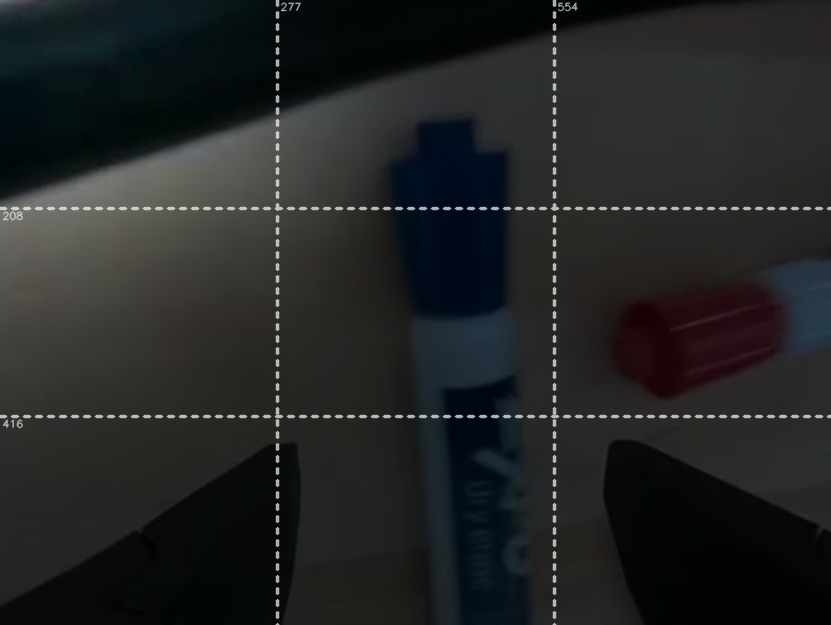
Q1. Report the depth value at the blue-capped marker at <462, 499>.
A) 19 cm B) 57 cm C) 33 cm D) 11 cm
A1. D

